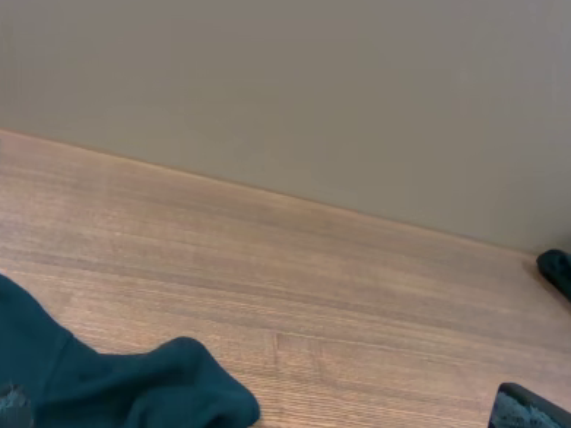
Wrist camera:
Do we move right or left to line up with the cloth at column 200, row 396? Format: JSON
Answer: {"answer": "left"}
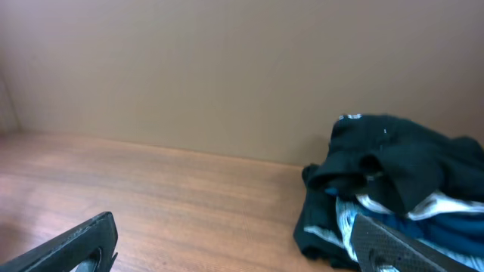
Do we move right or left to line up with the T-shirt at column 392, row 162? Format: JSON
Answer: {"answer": "right"}
